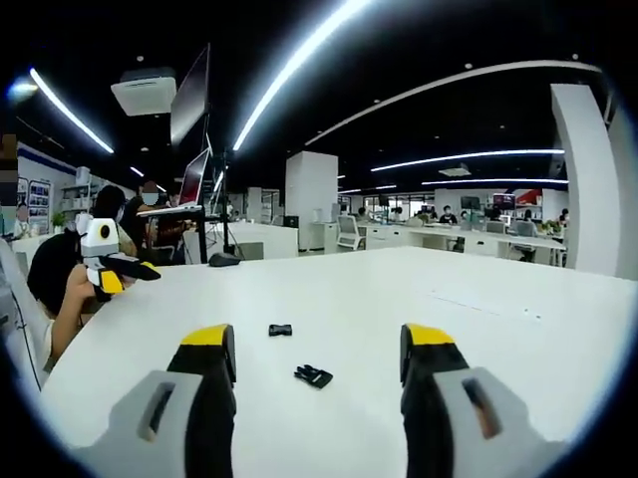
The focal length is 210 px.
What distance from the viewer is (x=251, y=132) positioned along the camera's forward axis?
4.117m

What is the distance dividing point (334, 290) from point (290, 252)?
1861 millimetres

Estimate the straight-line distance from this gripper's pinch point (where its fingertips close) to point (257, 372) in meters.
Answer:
0.103

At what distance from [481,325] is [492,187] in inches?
233.52

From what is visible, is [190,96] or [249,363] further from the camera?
[190,96]

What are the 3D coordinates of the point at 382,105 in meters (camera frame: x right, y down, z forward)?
(1.012, -2.088, 2.747)

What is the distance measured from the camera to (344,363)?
0.583ft

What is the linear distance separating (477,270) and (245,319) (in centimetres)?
61.0

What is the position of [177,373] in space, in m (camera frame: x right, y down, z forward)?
(-0.055, 0.054, 0.055)

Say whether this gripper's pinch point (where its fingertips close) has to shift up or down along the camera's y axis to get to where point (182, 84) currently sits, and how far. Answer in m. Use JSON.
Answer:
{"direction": "up", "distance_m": 0.848}

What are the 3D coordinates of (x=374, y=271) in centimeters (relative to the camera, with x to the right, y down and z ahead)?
(14.8, 9.1, 53.9)

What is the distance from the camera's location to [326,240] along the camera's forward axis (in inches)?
162.61

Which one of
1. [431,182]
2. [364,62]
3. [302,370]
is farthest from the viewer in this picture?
[431,182]

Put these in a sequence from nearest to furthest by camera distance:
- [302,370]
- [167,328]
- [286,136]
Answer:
1. [302,370]
2. [167,328]
3. [286,136]

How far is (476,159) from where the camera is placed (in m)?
3.714

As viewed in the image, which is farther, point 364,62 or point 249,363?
point 364,62

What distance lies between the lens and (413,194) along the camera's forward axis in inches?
200.66

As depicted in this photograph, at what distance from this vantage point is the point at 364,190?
18.273ft

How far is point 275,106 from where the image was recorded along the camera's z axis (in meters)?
3.094

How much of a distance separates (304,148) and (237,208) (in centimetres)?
233.9

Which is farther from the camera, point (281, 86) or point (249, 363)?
point (281, 86)

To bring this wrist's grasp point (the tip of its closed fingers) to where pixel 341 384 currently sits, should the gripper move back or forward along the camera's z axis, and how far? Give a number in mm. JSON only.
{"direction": "forward", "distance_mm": 20}

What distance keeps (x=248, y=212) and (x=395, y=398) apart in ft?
18.506

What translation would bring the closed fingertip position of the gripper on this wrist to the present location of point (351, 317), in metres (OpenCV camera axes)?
(0.036, 0.059, 0.154)

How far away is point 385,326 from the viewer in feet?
0.822

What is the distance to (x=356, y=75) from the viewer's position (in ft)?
7.016

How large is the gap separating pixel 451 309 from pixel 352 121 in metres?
4.045
